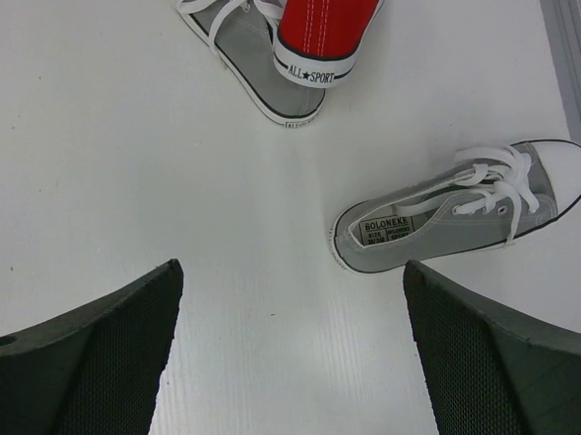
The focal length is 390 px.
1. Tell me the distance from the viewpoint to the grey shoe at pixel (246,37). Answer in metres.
Approximately 0.352 m.
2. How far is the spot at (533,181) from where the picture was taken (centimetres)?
Maybe 33.1 cm.
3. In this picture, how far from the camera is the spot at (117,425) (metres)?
Depth: 0.096 m.
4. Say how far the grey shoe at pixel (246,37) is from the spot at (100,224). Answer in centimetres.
Somewhere around 22.0 cm.
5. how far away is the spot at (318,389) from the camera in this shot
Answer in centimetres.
It's roughly 34.4 cm from the lens.
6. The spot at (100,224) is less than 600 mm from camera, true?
yes
